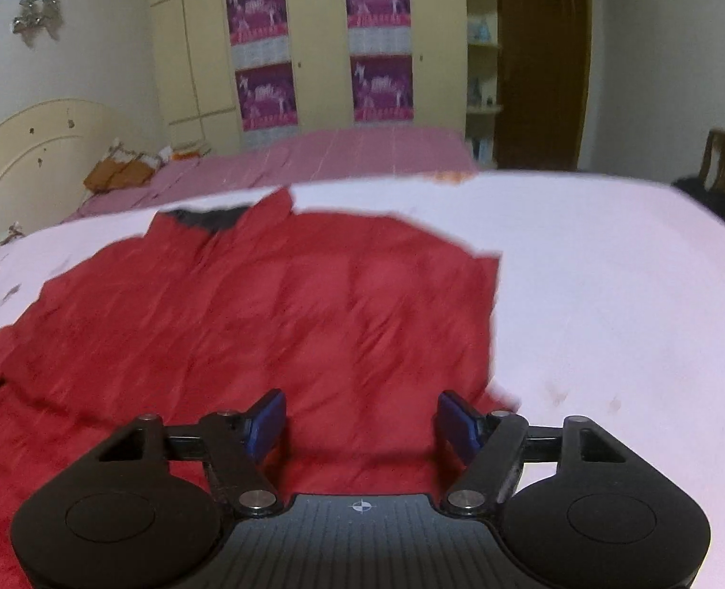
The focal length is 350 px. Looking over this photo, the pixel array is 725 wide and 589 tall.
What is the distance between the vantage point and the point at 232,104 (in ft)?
7.047

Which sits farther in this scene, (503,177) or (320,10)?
(320,10)

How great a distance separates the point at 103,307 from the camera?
11.03 inches

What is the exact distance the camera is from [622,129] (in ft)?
6.804

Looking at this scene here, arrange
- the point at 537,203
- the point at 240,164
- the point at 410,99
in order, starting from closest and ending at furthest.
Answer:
the point at 537,203 < the point at 240,164 < the point at 410,99

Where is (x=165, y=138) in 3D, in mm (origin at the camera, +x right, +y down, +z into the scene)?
(-1444, -1160, 2172)

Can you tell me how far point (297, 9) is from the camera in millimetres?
1727

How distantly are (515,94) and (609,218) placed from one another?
2723mm

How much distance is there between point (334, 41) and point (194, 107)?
109.2 centimetres

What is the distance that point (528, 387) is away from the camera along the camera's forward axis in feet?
0.732

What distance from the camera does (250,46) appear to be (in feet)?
6.191

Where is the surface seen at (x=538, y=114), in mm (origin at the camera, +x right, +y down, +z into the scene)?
(1499, -1568, 2533)

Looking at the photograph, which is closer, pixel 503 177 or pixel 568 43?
pixel 503 177

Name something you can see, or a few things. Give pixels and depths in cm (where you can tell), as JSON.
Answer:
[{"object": "red quilted jacket", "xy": [266, 315]}, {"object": "brown basket", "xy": [116, 172], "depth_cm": 152.6}, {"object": "chair", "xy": [721, 172]}, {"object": "pale pink sheet", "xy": [600, 277], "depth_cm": 31.3}, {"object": "dark wooden door", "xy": [543, 77], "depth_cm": 231.2}, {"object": "pink cover", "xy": [352, 153], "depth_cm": 149.1}]

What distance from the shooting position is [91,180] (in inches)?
56.62

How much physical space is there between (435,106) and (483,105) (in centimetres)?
53.0

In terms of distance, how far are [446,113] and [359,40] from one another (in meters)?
0.767

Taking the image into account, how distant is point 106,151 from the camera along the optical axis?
5.157 ft
